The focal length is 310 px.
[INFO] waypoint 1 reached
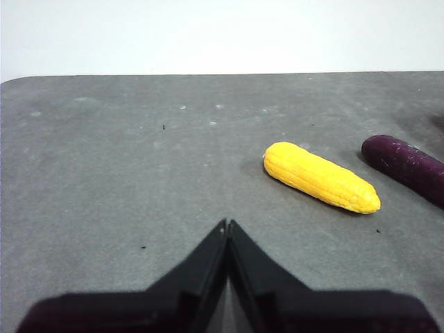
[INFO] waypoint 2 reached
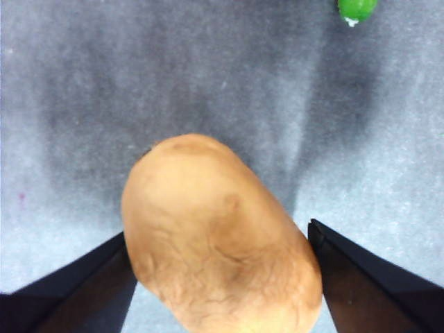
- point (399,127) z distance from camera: 166 mm
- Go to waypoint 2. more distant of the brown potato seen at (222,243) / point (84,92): point (84,92)
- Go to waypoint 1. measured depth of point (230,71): 722 mm
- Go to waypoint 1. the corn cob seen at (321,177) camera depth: 324 mm
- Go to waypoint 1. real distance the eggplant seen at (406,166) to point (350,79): 405 mm
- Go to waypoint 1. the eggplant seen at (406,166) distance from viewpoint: 358 mm
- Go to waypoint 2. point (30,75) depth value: 118 mm
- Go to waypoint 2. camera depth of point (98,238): 142 mm
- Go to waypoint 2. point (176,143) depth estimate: 97 mm
